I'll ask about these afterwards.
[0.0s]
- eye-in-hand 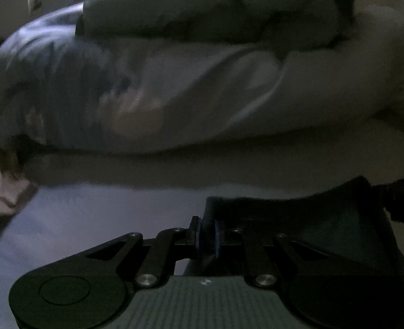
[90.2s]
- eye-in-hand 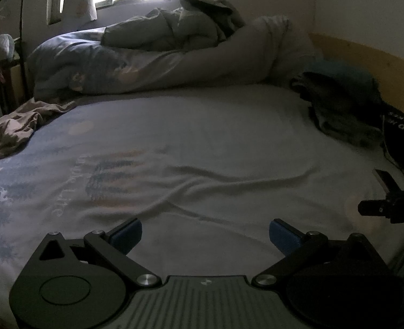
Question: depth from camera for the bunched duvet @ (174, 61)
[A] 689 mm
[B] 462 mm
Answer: A

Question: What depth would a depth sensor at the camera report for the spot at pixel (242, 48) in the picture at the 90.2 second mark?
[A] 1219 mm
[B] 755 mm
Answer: B

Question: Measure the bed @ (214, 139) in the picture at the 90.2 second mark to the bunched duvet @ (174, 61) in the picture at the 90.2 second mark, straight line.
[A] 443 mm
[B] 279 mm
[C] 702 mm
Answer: A

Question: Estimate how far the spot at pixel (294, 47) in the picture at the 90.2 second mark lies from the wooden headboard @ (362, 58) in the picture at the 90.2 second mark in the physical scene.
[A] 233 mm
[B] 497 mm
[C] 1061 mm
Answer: B

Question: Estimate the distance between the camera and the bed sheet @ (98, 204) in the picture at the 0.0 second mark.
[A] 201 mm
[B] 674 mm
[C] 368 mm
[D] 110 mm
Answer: A

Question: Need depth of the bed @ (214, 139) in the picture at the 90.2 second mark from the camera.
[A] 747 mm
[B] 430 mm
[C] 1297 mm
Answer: B

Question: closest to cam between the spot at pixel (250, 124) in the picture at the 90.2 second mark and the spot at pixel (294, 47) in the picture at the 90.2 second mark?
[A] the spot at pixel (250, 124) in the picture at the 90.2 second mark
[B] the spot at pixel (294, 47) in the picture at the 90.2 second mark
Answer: A

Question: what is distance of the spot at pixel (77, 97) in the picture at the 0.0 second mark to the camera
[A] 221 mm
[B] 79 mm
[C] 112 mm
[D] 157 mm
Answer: A

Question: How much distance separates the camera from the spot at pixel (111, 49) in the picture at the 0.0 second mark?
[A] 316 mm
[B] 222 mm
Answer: B

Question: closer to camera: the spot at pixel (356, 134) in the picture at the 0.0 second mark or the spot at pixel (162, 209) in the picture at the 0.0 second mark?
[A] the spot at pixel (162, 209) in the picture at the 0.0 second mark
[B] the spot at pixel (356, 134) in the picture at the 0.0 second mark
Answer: A

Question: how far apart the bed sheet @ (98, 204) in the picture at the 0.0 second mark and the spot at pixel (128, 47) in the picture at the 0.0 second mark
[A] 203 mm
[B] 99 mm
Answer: A

